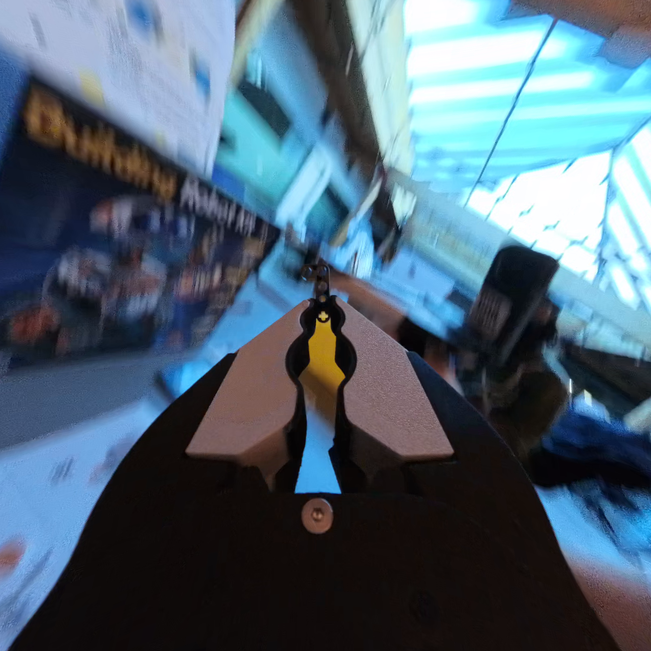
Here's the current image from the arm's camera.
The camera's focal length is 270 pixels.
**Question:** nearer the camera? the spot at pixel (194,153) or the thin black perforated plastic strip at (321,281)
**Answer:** That would be the thin black perforated plastic strip at (321,281).

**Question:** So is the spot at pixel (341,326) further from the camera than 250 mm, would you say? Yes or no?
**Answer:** no

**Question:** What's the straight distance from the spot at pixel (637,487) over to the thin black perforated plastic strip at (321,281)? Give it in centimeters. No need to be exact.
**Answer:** About 133 cm, straight-line.

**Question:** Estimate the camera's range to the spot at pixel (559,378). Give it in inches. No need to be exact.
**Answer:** Depth: 37 in.

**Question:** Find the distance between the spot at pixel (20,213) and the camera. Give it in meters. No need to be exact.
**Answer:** Its depth is about 0.16 m.

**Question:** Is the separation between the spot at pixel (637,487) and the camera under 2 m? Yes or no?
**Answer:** yes

